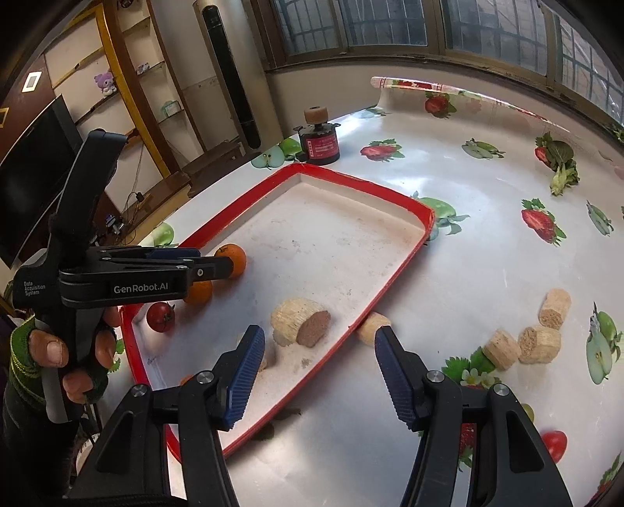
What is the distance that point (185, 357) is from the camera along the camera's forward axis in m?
0.188

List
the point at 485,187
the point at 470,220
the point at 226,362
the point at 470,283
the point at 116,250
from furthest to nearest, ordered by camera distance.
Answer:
1. the point at 485,187
2. the point at 470,220
3. the point at 470,283
4. the point at 116,250
5. the point at 226,362

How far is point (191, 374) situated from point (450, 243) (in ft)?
0.895

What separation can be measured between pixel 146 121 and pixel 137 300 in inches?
78.58

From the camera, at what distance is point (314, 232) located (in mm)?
252

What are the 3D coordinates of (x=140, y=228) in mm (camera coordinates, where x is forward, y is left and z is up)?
(1329, 1245, 279)

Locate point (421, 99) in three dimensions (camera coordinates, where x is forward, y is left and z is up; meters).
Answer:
(0.414, -0.237, 0.390)

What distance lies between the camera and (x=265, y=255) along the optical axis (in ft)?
0.806

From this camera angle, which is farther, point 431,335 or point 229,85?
point 229,85

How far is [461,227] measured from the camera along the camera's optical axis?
222 mm

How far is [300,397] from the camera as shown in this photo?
0.156m

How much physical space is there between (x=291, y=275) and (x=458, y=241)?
0.170 metres

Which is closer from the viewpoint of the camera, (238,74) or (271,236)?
(271,236)

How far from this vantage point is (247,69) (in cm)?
126.8

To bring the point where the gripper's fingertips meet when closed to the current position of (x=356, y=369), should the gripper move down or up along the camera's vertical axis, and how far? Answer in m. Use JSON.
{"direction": "down", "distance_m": 0.037}

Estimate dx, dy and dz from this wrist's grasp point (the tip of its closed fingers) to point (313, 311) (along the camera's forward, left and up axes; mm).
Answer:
(36, 4, 7)

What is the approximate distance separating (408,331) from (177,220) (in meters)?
0.338

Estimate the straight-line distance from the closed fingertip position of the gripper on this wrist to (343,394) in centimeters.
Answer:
6.0

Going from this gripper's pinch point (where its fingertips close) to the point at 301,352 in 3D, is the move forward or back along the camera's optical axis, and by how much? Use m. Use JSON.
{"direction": "forward", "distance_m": 0.047}

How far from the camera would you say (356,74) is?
3.658 ft

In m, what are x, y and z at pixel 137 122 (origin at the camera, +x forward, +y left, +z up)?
(1.170, 1.373, 1.111)

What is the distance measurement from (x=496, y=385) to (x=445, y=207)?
0.231 m

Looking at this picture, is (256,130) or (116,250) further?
(256,130)

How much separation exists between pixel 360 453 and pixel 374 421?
1.01 inches

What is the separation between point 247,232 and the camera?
0.908 ft

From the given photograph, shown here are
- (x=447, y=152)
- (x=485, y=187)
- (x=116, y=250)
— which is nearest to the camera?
(x=116, y=250)

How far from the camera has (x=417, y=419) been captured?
0.061 m
